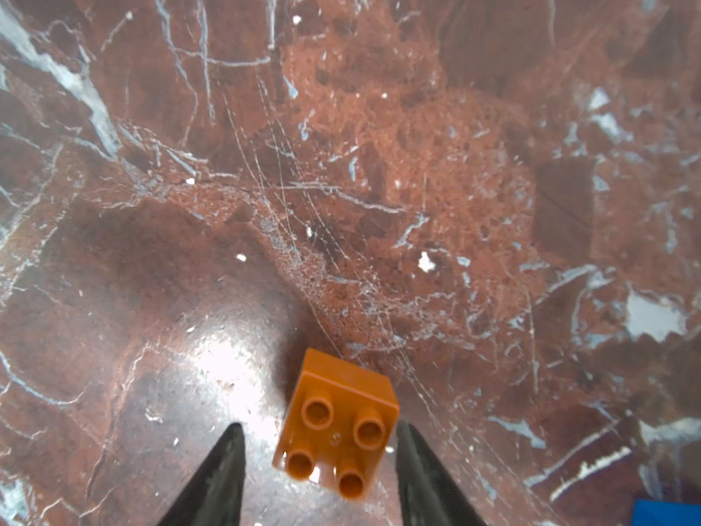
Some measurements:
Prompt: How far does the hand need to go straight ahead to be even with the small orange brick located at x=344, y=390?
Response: 0.008 m

